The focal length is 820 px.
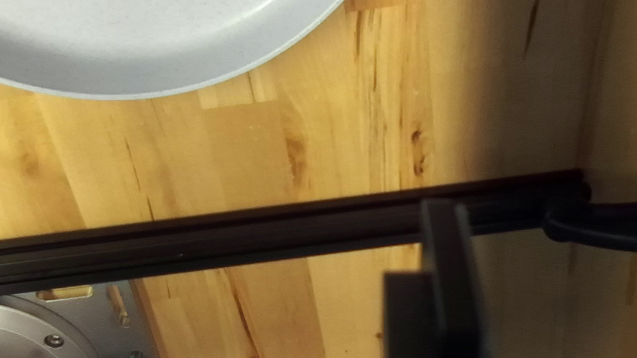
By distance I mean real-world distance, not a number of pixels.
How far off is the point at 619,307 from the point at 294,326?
0.187m

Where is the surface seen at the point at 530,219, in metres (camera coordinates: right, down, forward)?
(0.106, 0.020, 0.404)

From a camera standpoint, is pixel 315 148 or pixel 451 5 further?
pixel 315 148

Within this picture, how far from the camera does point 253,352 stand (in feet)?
1.530

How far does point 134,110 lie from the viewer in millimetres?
381

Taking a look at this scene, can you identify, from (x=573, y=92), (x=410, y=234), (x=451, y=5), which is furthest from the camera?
(x=410, y=234)

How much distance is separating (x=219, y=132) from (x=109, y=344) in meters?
0.149

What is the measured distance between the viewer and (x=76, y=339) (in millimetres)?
449

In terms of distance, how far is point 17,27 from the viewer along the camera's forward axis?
1.157 ft

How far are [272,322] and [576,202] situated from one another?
177 millimetres

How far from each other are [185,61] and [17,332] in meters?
0.180

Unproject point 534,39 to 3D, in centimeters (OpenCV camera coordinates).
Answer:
(9.7, -6.2, 36.8)

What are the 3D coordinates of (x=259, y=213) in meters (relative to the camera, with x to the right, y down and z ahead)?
(-0.029, 0.018, 0.411)

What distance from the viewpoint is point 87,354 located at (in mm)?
456

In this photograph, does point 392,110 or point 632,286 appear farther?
point 632,286

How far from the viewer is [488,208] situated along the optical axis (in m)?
0.401

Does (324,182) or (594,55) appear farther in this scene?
(324,182)

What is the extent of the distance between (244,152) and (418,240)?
9.8cm

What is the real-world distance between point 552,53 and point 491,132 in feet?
0.153

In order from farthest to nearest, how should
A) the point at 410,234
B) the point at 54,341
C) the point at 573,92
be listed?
the point at 54,341 → the point at 410,234 → the point at 573,92

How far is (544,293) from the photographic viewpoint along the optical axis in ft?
1.479

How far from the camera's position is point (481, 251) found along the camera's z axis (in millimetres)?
431

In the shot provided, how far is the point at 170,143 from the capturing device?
0.391 metres
